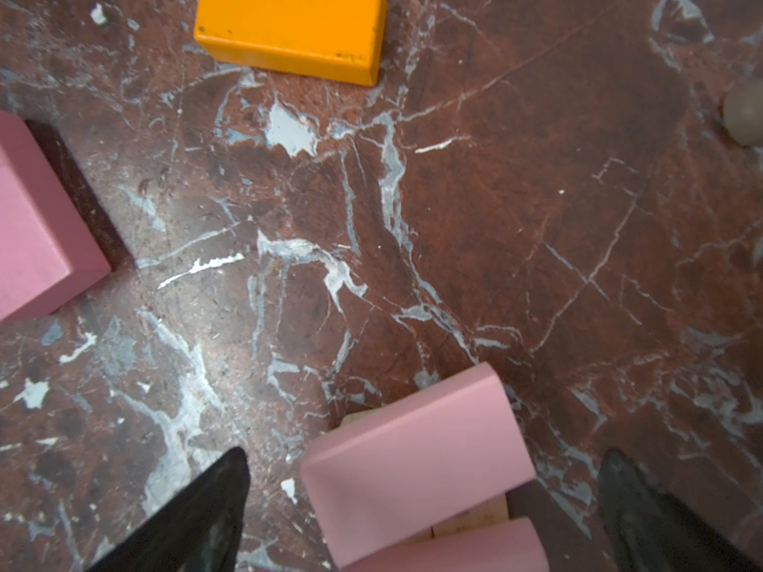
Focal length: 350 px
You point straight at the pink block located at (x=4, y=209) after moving 12.8 cm left and 5.3 cm up.
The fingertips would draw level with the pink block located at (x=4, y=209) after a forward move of 4.4 cm.
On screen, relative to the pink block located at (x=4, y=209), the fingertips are lower.
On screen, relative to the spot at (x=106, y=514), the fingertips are higher.
